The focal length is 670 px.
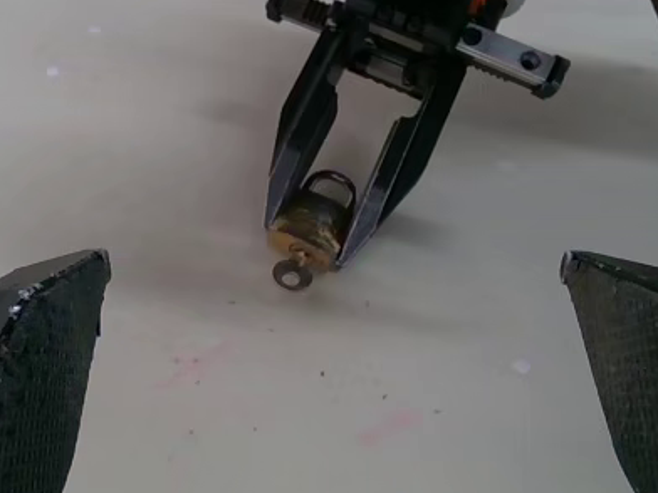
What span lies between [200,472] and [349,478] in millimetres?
36

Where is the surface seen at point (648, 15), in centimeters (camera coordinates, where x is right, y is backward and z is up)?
(17.6, -37.2, 12.8)

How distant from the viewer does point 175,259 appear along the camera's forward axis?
0.648 feet

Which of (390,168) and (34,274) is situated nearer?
(34,274)

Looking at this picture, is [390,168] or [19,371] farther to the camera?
[390,168]

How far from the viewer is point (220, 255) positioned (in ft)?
0.660

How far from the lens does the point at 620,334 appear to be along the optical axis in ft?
0.297

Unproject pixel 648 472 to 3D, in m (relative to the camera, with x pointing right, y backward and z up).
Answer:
(0.039, -0.084, -0.027)

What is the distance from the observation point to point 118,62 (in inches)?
10.09

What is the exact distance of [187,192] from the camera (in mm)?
215

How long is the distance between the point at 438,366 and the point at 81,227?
0.114 metres

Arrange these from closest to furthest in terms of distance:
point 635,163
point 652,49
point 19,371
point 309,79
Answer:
point 19,371 → point 309,79 → point 635,163 → point 652,49

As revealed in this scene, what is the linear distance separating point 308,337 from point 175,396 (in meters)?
0.041

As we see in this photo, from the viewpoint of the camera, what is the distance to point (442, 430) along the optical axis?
178mm

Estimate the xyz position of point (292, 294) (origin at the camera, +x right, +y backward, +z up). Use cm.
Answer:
(-1.1, -19.7, -1.4)

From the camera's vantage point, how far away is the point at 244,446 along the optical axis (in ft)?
0.539

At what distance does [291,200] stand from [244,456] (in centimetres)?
8.1

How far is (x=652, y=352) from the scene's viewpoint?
3.28 inches

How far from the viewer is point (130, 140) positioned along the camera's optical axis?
0.228m

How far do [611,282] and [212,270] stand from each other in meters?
0.128

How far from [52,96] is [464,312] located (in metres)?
0.165

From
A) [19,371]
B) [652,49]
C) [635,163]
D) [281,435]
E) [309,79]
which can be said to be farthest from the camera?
[652,49]

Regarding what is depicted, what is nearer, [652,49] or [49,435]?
[49,435]
